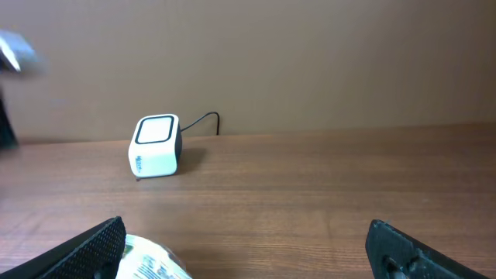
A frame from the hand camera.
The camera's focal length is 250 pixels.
1. Forward gap along the tool axis between gripper tips and the white barcode scanner located at (156,146)? I need it in cm.
About 35.1 centimetres, forward only.
2. Compared with the jaws, is the white barcode scanner located at (156,146) on the left or the right?
Left for the white barcode scanner located at (156,146).
